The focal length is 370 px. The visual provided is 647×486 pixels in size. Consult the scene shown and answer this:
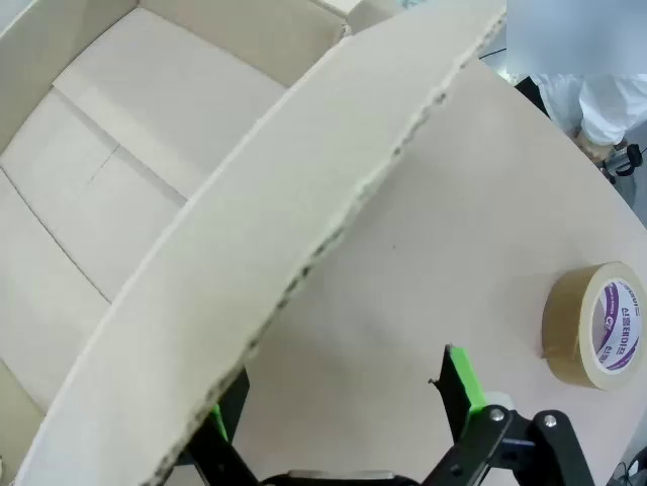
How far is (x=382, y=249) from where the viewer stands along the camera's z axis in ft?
0.875

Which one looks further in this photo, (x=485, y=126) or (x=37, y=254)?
(x=485, y=126)

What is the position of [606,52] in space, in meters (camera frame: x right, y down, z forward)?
(0.475, -0.336, 0.404)

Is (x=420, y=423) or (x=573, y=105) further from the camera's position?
(x=573, y=105)

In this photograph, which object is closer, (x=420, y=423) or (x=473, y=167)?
(x=420, y=423)

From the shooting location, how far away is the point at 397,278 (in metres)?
0.264

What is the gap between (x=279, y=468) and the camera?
0.758 ft

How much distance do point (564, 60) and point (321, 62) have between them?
62.6 cm

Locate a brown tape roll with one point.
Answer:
(596, 324)

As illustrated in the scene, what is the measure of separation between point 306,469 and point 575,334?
0.228 m

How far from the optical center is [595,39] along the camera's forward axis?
41.3 centimetres

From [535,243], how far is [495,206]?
0.167 ft

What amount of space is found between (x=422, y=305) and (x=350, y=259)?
0.064 m

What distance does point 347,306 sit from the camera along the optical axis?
25.7 cm

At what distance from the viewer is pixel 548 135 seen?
0.304 meters

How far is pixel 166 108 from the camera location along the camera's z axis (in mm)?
267

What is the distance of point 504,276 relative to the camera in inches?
10.77

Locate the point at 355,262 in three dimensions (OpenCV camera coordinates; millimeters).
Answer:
(23, 8, 263)
